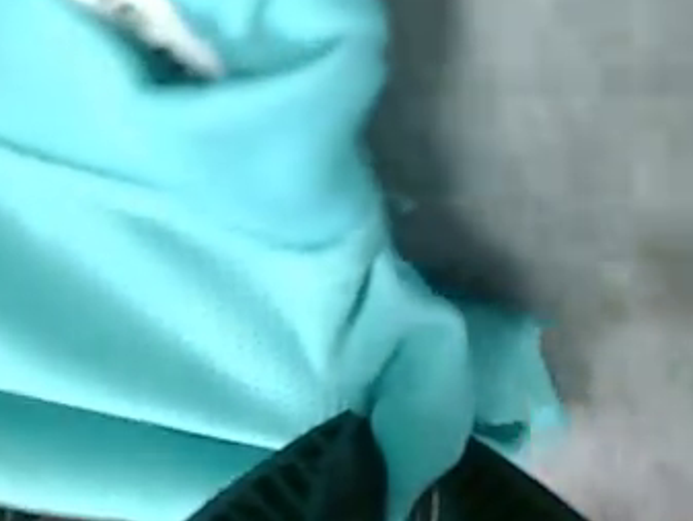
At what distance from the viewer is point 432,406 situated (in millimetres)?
118

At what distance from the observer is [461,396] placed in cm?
11.8

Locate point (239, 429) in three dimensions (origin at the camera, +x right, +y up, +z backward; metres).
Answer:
(-0.015, -0.023, -0.131)

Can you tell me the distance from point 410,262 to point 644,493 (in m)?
0.081

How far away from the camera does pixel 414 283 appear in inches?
4.44

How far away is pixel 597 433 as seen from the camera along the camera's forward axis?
147mm

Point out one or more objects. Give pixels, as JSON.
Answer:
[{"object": "teal shirt", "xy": [58, 246]}]

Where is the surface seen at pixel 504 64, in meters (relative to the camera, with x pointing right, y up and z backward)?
(0.014, 0.018, -0.085)

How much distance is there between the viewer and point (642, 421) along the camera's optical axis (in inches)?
5.56

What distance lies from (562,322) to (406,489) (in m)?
0.030

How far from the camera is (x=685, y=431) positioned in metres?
0.142

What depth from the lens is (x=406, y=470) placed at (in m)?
0.122

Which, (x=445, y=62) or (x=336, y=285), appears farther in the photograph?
(x=336, y=285)

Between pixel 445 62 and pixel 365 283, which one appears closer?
pixel 445 62

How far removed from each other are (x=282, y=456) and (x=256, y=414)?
14mm

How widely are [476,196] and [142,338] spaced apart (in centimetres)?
5.0

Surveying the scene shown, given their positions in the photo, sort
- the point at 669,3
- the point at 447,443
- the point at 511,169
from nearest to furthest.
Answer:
the point at 669,3 → the point at 511,169 → the point at 447,443

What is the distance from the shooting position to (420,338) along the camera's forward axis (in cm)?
11.6
